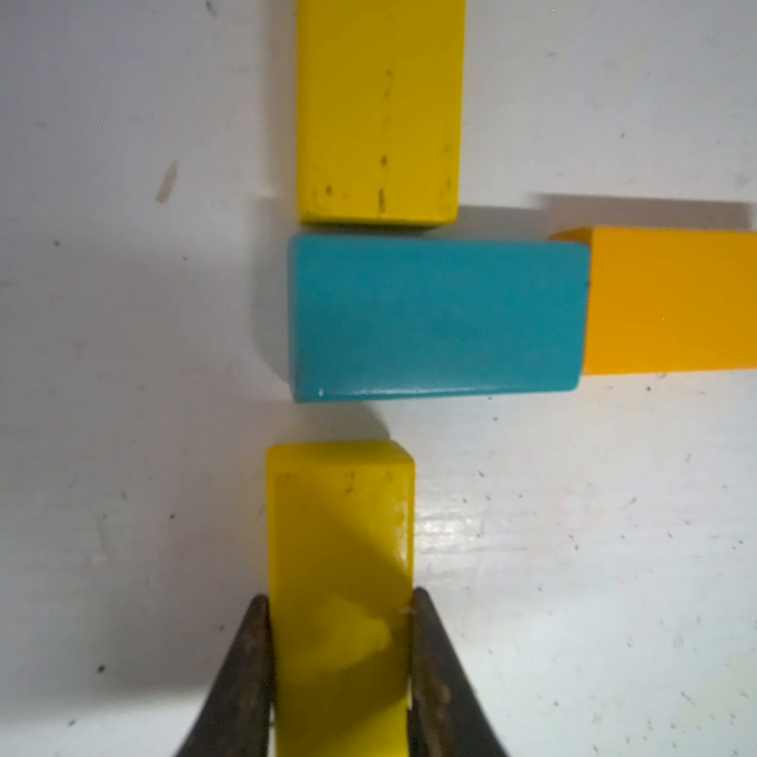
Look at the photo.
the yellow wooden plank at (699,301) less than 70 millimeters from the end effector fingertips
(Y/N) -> N
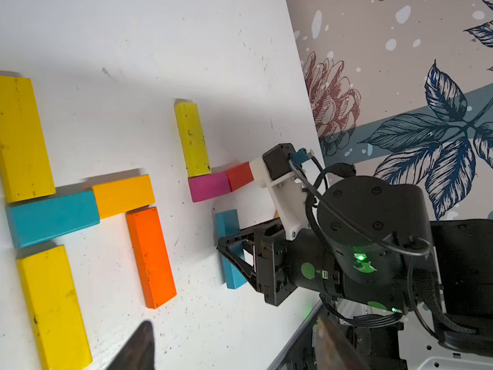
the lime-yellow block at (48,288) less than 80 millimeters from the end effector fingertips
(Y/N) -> N
